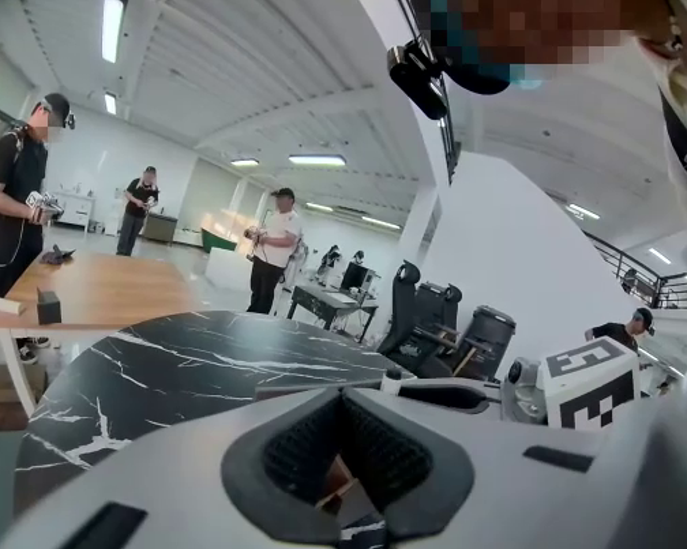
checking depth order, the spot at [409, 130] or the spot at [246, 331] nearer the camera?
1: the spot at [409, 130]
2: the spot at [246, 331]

2

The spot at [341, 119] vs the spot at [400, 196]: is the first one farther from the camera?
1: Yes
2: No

2

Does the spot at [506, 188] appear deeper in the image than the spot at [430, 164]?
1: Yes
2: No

1

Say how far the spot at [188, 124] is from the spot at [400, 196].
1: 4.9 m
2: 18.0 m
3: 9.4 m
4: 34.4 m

1

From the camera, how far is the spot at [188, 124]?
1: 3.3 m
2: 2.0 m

1

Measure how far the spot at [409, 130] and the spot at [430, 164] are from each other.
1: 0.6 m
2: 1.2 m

1

